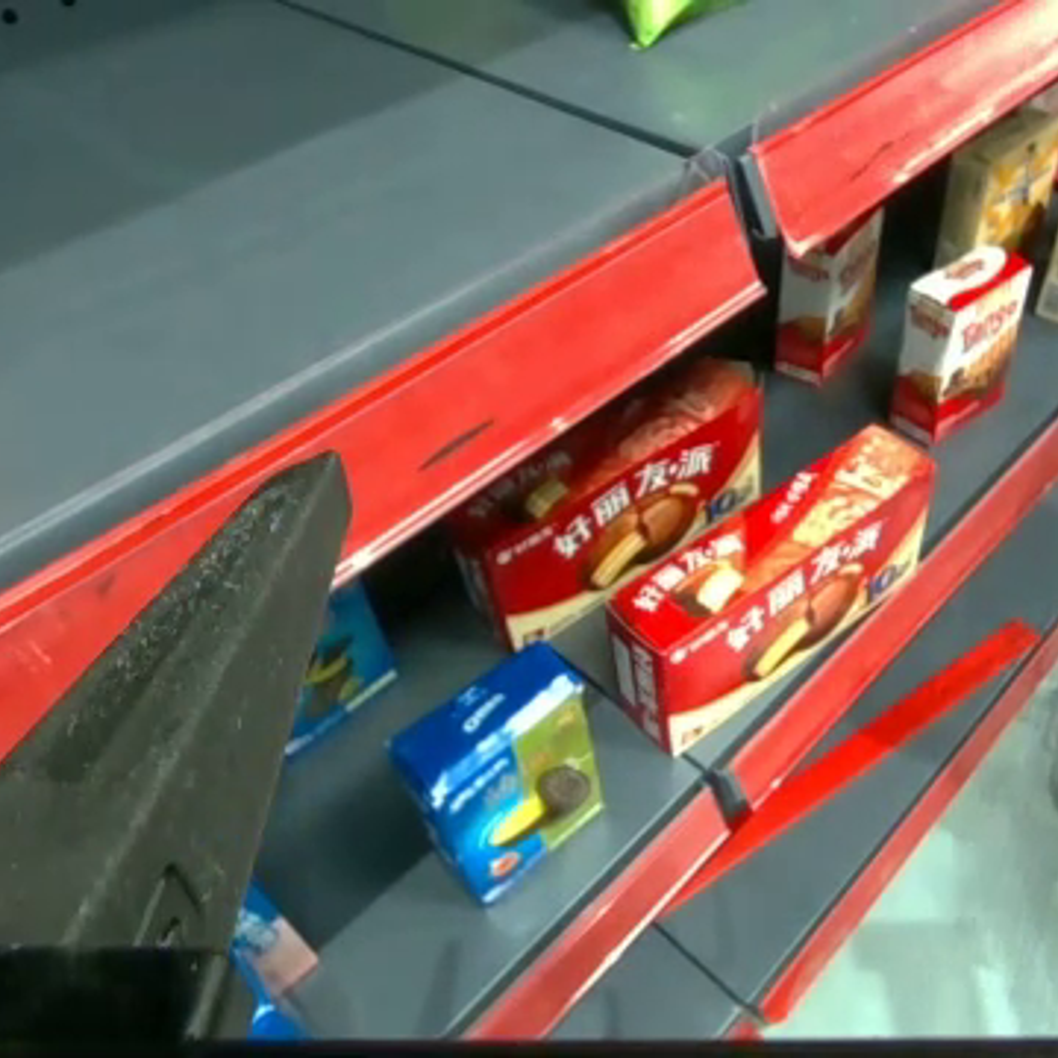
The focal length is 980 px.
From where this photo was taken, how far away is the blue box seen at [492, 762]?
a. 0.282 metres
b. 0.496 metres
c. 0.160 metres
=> b
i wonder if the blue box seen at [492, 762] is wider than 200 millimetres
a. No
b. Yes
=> a
